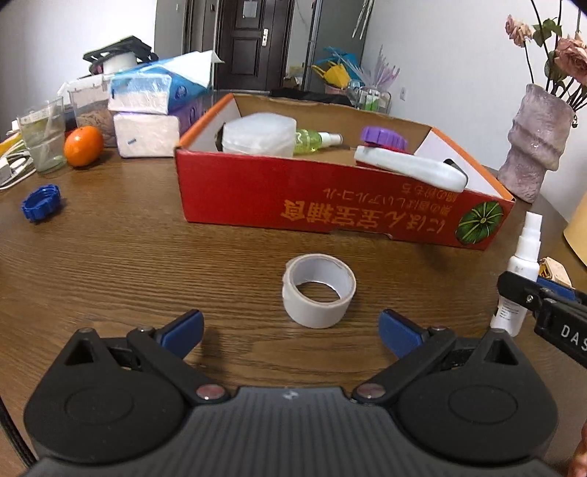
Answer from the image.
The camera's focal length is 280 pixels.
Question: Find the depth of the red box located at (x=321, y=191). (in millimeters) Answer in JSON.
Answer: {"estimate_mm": 212}

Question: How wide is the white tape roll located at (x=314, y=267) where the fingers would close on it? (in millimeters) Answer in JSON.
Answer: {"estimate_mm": 43}

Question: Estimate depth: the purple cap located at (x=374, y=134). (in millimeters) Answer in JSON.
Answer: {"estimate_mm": 273}

